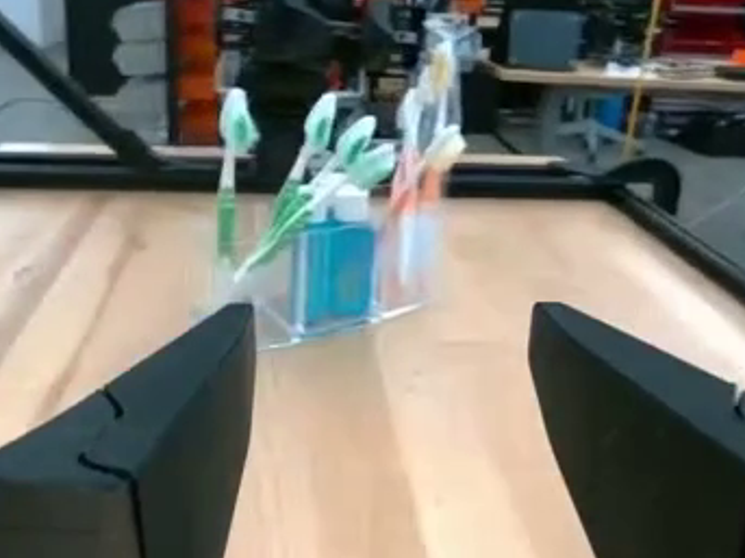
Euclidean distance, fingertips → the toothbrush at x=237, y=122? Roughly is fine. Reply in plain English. 10 inches in a straight line.
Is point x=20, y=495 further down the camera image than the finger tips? Yes.
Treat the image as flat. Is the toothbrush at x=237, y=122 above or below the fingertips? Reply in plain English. The toothbrush at x=237, y=122 appears above the fingertips in the image.
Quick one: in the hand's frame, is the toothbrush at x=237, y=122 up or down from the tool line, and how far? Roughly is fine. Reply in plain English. The gripper should go 1 inch down.
